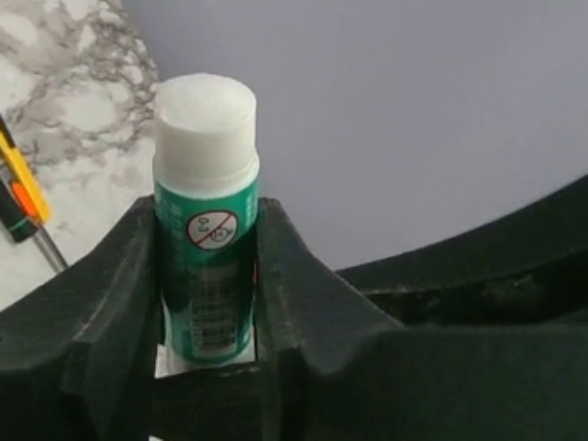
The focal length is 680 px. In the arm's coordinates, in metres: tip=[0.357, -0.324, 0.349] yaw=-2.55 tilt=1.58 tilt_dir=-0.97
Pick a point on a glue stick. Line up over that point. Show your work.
Glue stick: pixel (206, 158)
Where the gripper would land: left of the image
Error right in the image ≈ -0.026 m (measured parallel to the ground, though from here the point appears right of the landing spot)
Error up in the image ≈ -0.010 m
Image right, in the arm's axes = (cos(yaw), sin(yaw)) = (cos(-2.55), sin(-2.55)) = (-0.830, -0.558)
Image up, in the arm's axes = (-sin(yaw), cos(yaw)) = (0.558, -0.830)
Move = error right * image right + error up * image up = -0.026 * (-0.830, -0.558) + (-0.010) * (0.558, -0.830) = (0.016, 0.023) m
Goal = tip + move = (0.357, -0.324) + (0.016, 0.023) = (0.373, -0.301) m
Length of the move = sqrt(0.016^2 + 0.023^2) = 0.028 m
Lined up before the move (within 0.02 m)? 0.028 >= 0.02, so no
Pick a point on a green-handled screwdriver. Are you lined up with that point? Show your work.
Green-handled screwdriver: pixel (2, 204)
Where the gripper would land: left of the image
Error right in the image ≈ 0.133 m
Error up in the image ≈ 0.207 m
Image right, in the arm's axes = (cos(yaw), sin(yaw)) = (cos(-2.55), sin(-2.55)) = (-0.830, -0.558)
Image up, in the arm's axes = (-sin(yaw), cos(yaw)) = (0.558, -0.830)
Move = error right * image right + error up * image up = 0.133 * (-0.830, -0.558) + 0.207 * (0.558, -0.830) = (0.005, -0.246) m
Goal = tip + move = (0.357, -0.324) + (0.005, -0.246) = (0.362, -0.570) m
Length of the move = sqrt(0.005^2 + (-0.246)^2) = 0.246 m
Lined up (within 0.02 m)? 0.246 >= 0.02, so no
